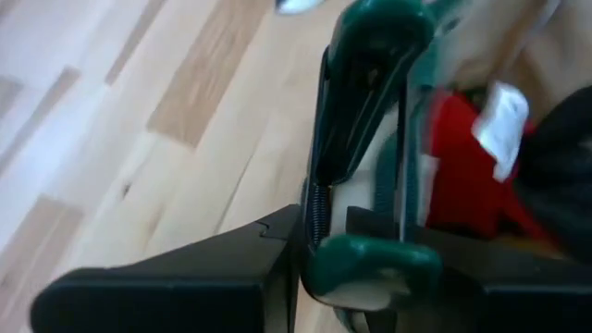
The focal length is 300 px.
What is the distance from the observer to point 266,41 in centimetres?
26.8

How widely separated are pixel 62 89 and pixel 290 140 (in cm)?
19.4

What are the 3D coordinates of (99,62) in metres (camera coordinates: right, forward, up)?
(-0.168, 0.254, 0.090)

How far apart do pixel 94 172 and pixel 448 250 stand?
0.25 meters

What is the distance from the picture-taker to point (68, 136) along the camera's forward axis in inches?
9.22

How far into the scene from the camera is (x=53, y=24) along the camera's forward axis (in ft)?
0.86

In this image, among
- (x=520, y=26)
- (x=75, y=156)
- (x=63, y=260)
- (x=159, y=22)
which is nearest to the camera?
(x=520, y=26)

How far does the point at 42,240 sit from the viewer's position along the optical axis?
21.1 centimetres

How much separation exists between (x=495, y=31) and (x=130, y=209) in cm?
26.9

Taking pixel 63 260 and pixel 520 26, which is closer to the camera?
pixel 520 26

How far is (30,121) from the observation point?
236mm

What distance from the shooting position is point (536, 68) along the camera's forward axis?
18.7 centimetres

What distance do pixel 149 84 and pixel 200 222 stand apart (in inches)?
4.95

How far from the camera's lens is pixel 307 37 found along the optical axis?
0.889ft

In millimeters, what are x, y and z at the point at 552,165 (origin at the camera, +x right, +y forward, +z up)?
(102, 118, 1)

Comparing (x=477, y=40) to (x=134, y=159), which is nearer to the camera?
(x=477, y=40)

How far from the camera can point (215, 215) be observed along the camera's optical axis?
222 mm
